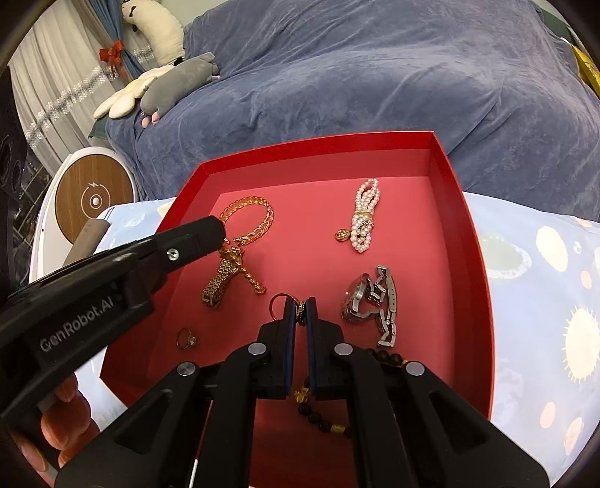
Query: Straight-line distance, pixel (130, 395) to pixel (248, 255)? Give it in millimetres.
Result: Straight line: 162mm.
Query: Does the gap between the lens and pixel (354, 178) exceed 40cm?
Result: No
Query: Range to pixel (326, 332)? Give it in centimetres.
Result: Somewhere near 9.2cm.
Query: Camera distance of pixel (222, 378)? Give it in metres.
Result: Depth: 0.062m.
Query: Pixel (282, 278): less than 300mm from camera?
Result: Yes
